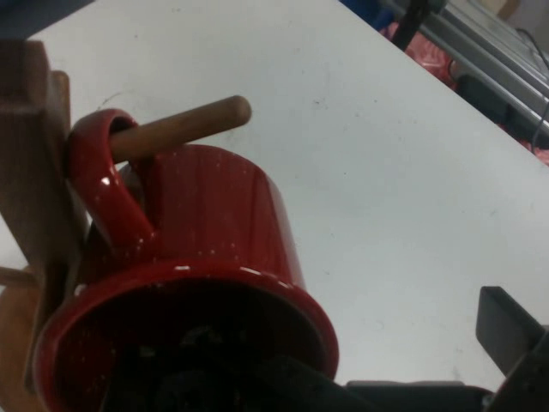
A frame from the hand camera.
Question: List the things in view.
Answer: A red mug hanging on a wooden rack, a white tabletop, black gripper parts, and some metal rails and reddish material in the background.

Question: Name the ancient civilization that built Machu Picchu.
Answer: The Inca civilization built Machu Picchu.

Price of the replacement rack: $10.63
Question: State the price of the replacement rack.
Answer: $10.63

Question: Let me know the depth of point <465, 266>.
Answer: I'd estimate 50.8 cm.

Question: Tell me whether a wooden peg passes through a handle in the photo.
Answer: Yes, a wooden peg goes through the handle.

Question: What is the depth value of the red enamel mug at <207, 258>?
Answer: It's 15.8 cm away.

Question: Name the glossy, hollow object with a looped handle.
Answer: A red mug

